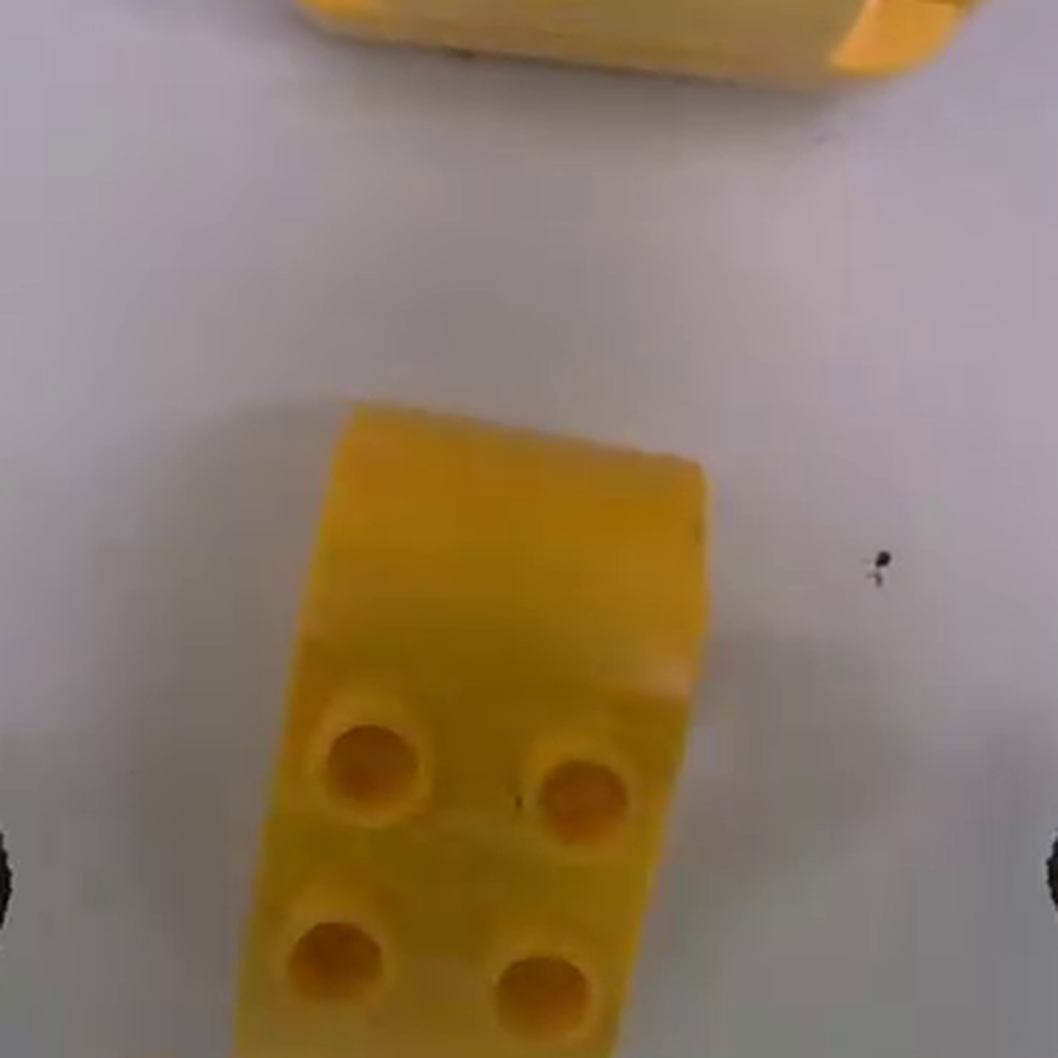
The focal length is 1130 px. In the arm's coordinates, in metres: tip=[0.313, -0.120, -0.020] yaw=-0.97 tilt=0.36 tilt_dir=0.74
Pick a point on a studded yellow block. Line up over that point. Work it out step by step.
Studded yellow block: at (490, 783)
Spot straight below the gripper: (533, 823)
Gap right in the image ≈ -0.003 m
Gap up in the image ≈ 0.008 m
Image right, in the arm's axes = (cos(yaw), sin(yaw)) = (cos(-0.97), sin(-0.97)) = (0.565, -0.825)
Image up, in the arm's axes = (-sin(yaw), cos(yaw)) = (0.825, 0.565)
Move = gap right × image right + gap up × image up = -0.003 × (0.565, -0.825) + 0.008 × (0.825, 0.565) = (0.005, 0.007) m
Goal = tip + move = (0.313, -0.120) + (0.005, 0.007) = (0.318, -0.113) m
Distance to move = √(0.005² + 0.007²) = 0.009 m
Lined up before moving (within 0.02 m)? 0.009 < 0.02, so yes
